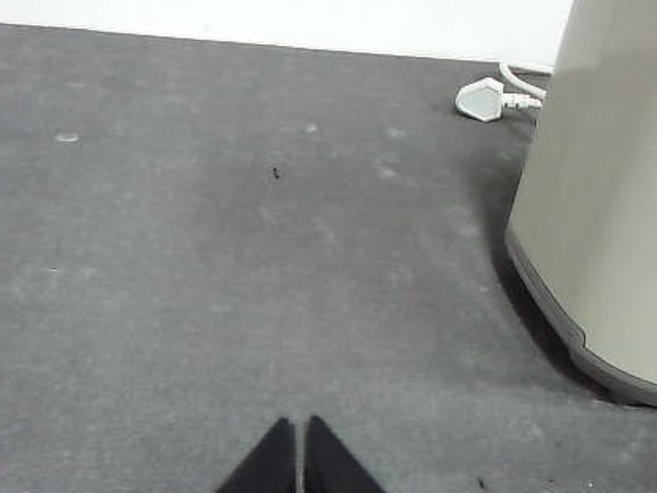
1. Depth-wise, the point at (308, 89) or the point at (560, 211): which comes first?
(a) the point at (560, 211)
(b) the point at (308, 89)
a
2. How much distance separates the camera from the point at (243, 135)?
(a) 6.5 inches
(b) 11.6 inches
(c) 20.6 inches
c
3. What depth does the camera see the point at (440, 87) at?
(a) 37.9 inches
(b) 26.2 inches
b
4. Can you tell if the point at (397, 65) is more than 50 inches away from the camera?
(a) No
(b) Yes
a
5. Distance of the point at (653, 170) from the lens?
(a) 4.9 inches
(b) 10.7 inches
(c) 23.5 inches
b
